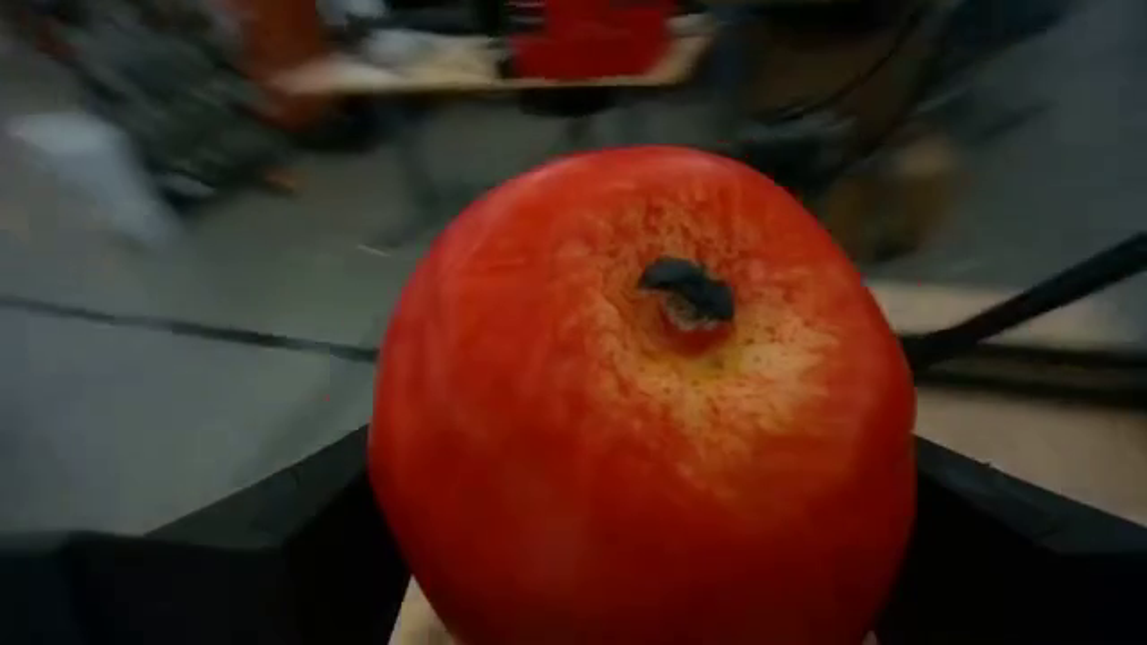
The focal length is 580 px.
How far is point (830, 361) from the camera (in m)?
0.068
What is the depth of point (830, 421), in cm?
6.6
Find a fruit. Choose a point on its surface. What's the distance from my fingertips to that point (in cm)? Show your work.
Where the fingertips would meet: pixel (632, 429), depth ≈ 11.0 cm
Fruit: pixel (642, 472), depth ≈ 6.3 cm
Forward = object depth − fingertip depth = 6.3 − 11.0 = -4.7 cm
Right of the fingertips ≈ -0.3 cm
Down from the fingertips ≈ -0.3 cm
Total distance = √(forward² + right² + down²) = √((-4.7)² + (-0.3)² + (-0.3)²) = 4.7 cm
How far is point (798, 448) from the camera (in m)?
0.065
